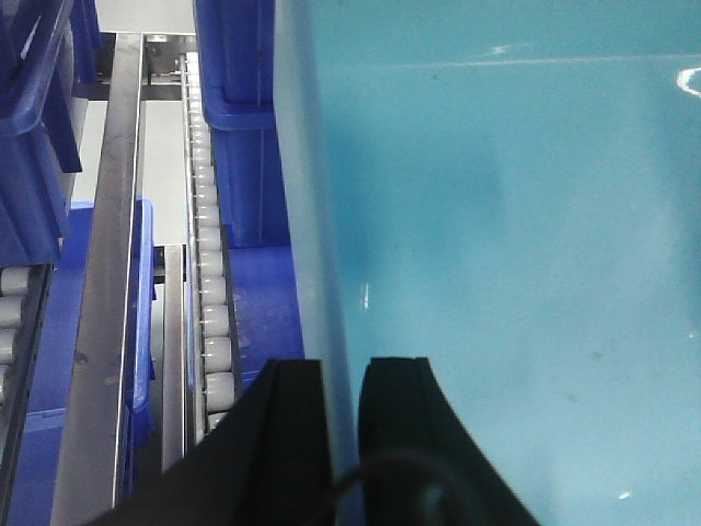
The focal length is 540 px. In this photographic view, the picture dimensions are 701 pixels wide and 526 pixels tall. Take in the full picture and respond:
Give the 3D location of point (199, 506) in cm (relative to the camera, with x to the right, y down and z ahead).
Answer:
(-1.7, 3.3, 6.7)

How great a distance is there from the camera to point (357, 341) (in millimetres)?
207

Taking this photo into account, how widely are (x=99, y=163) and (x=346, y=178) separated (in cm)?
43.9

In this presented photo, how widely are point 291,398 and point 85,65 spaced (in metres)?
0.730

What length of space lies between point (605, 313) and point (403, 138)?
4.14 inches

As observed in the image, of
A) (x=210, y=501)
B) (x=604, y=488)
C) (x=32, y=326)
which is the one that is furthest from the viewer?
(x=32, y=326)

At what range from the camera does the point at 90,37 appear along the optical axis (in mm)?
719

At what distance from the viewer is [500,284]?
0.212 metres

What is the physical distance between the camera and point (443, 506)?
72 millimetres

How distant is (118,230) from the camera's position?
50.7 centimetres

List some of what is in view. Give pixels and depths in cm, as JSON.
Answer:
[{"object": "bin floor", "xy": [516, 219], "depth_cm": 21.4}]

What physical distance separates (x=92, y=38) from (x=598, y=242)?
0.724 m

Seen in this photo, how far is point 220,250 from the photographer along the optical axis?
0.569 metres

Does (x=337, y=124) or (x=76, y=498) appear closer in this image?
(x=337, y=124)

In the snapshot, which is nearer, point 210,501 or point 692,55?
point 210,501

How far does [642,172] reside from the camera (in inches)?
8.63

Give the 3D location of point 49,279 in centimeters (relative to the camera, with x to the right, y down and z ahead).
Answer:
(-28.4, 4.0, 54.0)

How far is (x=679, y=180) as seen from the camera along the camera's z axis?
22.1 cm
